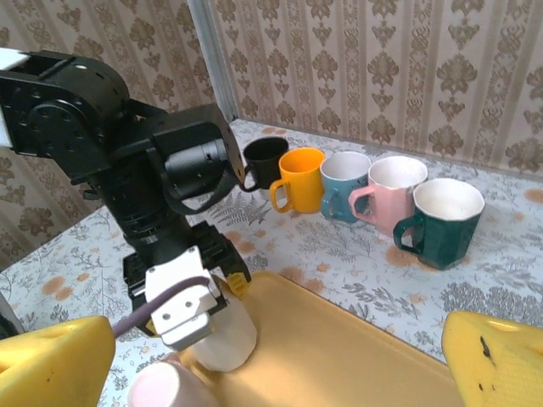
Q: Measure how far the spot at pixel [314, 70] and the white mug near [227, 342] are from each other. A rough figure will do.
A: 0.65 metres
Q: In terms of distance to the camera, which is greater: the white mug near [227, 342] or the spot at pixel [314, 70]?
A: The spot at pixel [314, 70]
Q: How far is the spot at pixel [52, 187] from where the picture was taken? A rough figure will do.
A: 0.74 metres
